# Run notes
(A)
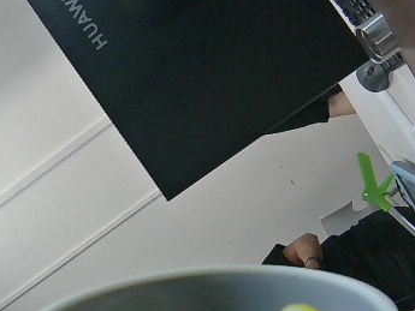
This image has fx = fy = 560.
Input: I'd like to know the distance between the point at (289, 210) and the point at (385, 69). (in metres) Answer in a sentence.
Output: They're about 1.783 m apart.
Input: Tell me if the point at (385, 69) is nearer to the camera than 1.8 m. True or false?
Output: true
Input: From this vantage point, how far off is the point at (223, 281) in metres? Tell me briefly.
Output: Roughly 0.159 m from the viewpoint.
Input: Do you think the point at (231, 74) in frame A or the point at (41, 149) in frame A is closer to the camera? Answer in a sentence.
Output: It looks like the point at (231, 74) in frame A is nearer.
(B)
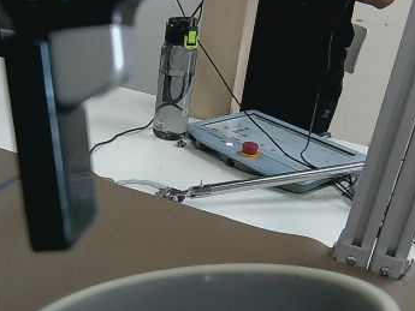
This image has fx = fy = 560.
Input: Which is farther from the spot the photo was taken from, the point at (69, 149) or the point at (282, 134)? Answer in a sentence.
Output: The point at (282, 134) is further away.
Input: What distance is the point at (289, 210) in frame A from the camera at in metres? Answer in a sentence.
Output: The camera is 2.790 m from the point at (289, 210) in frame A.
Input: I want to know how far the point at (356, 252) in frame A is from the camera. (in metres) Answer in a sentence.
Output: I'd estimate 1.979 m.
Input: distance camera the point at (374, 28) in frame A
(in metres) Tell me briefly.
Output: About 0.731 m.
